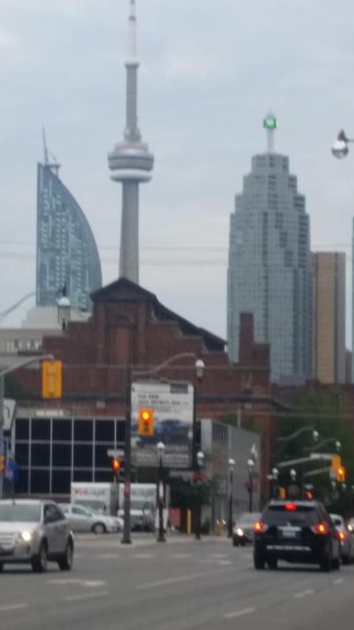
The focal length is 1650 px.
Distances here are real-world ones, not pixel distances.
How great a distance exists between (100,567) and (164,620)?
16.4 meters

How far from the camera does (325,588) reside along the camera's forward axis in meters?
31.2

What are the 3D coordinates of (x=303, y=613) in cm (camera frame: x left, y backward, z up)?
(-183, -2385, -431)

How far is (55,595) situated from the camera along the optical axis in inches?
1035

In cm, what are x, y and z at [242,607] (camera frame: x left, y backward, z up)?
(-97, -2453, -435)

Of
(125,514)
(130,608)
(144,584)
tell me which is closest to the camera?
(130,608)

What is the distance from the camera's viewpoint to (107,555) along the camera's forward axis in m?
47.3

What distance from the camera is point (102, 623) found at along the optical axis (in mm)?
20804

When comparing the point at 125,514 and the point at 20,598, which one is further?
the point at 125,514

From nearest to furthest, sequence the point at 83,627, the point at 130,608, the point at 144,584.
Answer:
the point at 83,627 < the point at 130,608 < the point at 144,584

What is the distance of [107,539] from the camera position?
68.5 m

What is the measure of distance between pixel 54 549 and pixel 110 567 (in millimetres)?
3834

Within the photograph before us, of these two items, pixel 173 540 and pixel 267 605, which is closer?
pixel 267 605

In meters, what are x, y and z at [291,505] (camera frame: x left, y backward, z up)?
(-2.70, -38.88, -4.48)

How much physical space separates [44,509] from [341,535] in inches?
451

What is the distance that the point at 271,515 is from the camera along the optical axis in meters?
38.8

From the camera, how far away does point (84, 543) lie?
61762 mm

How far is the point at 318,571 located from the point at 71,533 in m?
6.57

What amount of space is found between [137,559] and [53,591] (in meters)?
17.0

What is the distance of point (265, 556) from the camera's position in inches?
1524

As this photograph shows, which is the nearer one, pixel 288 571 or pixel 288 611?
pixel 288 611

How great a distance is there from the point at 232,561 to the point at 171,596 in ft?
56.1

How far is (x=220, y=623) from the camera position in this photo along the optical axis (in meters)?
21.5
